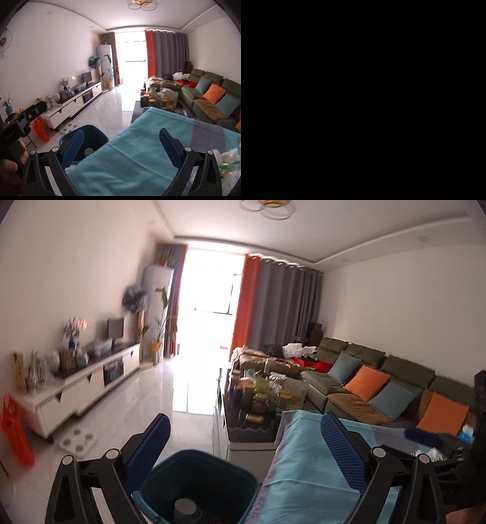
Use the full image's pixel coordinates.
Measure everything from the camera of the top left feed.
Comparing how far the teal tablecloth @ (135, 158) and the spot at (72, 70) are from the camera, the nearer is the teal tablecloth @ (135, 158).
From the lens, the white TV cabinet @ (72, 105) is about one hundred seventy centimetres away.
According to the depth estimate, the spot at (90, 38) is two hundred fifty-five centimetres from the camera.
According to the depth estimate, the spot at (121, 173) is seventeen centimetres from the camera.
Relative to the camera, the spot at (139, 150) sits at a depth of twenty-three centimetres.
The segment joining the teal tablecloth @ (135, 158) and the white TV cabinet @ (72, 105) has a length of one hundred eighty-two centimetres.
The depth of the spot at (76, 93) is one hundred ninety-one centimetres.
